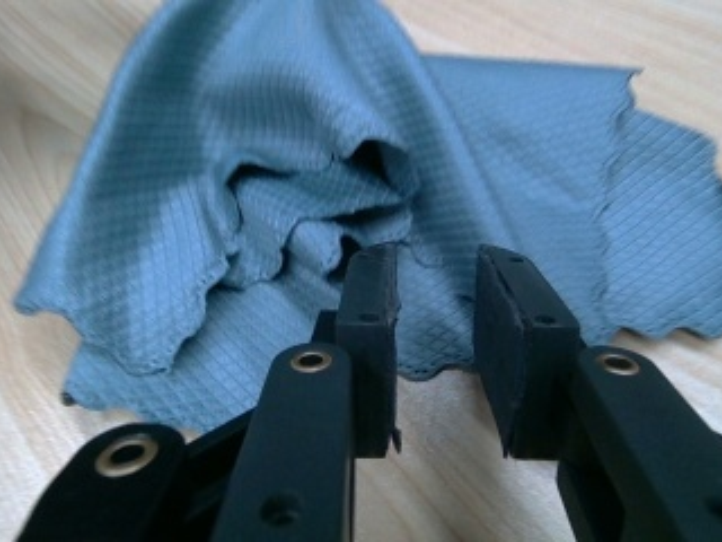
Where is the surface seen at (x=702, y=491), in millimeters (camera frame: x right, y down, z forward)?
(34, 22, 45)

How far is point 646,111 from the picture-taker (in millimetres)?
138

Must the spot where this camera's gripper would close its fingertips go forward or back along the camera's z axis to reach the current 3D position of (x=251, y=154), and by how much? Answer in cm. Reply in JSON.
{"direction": "forward", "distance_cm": 2.2}

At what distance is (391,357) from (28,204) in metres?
0.14

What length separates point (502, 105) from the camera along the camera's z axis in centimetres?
14.4

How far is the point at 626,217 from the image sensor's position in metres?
0.13

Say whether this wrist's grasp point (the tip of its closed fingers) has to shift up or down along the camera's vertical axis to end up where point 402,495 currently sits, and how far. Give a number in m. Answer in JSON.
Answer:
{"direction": "down", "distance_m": 0.038}

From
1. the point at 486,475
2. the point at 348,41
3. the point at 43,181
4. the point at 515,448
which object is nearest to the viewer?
the point at 515,448

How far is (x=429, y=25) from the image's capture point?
189 mm

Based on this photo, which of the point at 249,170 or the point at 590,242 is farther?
the point at 249,170

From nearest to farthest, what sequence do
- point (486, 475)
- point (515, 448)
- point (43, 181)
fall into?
point (515, 448) < point (486, 475) < point (43, 181)

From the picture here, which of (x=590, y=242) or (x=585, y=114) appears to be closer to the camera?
(x=590, y=242)

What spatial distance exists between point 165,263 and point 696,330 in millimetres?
122

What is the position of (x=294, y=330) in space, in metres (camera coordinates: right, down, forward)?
(-0.014, 0.013, 0.107)

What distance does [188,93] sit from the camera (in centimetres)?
13.2

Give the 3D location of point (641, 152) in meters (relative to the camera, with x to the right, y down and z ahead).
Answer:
(0.080, -0.034, 0.134)

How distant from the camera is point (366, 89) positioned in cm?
12.3

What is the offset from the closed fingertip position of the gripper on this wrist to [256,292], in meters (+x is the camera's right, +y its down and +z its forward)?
(-0.040, -0.004, 0.001)

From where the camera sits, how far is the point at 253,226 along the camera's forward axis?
0.396ft

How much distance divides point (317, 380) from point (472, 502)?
5.3 cm

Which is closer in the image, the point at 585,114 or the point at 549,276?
the point at 549,276

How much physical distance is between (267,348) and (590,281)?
0.07 m

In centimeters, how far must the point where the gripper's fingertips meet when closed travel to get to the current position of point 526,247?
2.6

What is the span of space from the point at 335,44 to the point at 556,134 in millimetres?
66

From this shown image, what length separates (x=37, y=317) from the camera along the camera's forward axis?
0.13 meters

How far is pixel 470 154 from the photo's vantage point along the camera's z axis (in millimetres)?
112
